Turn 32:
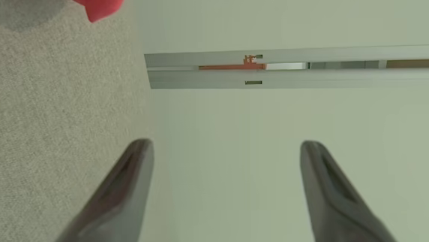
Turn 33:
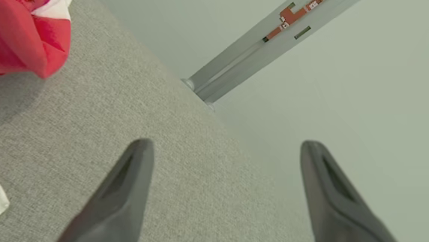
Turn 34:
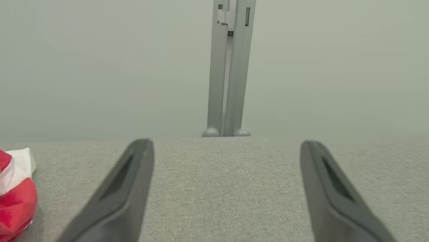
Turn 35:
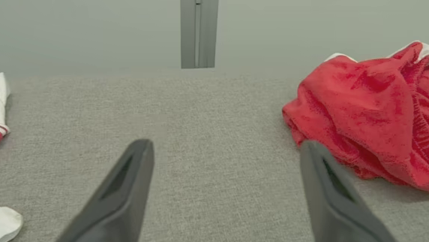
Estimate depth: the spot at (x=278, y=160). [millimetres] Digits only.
320
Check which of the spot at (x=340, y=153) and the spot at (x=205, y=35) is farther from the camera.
spot at (x=205, y=35)
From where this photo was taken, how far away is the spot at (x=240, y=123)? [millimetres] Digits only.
369
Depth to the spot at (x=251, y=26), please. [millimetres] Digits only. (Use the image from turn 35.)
827
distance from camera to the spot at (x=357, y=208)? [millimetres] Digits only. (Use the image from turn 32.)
81
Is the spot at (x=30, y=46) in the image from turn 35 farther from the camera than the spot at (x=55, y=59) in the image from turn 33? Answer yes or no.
yes
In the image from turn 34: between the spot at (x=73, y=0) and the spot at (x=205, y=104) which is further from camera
spot at (x=205, y=104)
